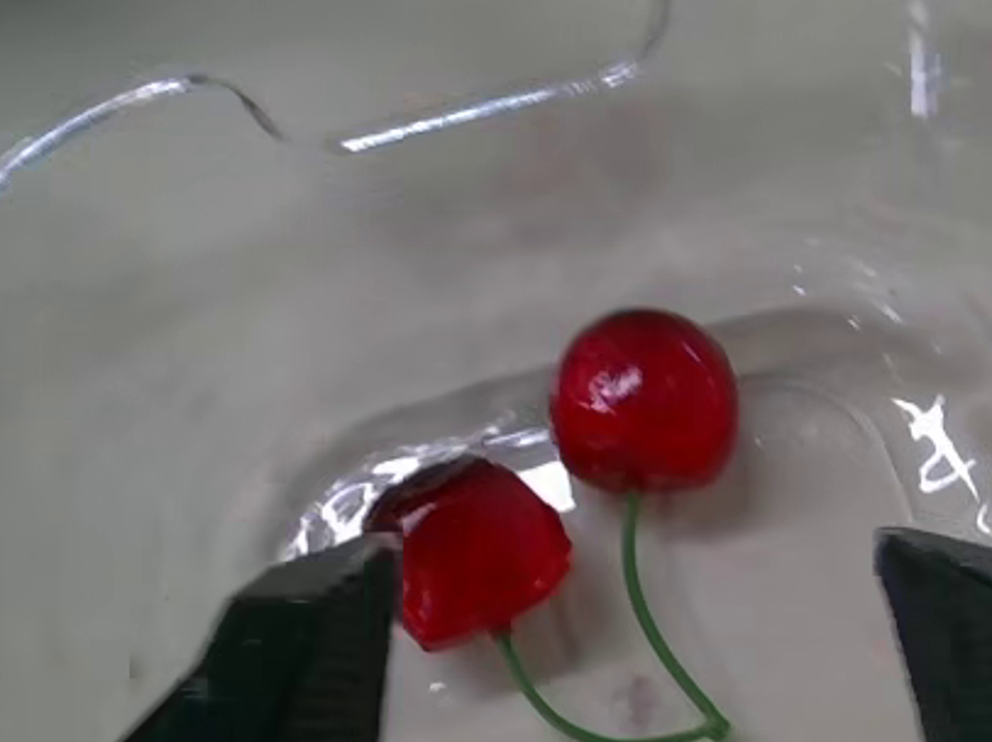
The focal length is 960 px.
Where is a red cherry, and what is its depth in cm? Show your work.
Location: (643, 403)
Opposite edges: (550, 400), (736, 400)
Span in the image = 736 − 550 = 186 px
Real span ≈ 3.0 cm
Depth = focal length × real span / span in the image = 960 × 3.0 / 186 = 15.5 cm
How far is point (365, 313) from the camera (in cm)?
18.8
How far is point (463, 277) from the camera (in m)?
0.188
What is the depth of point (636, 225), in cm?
18.5
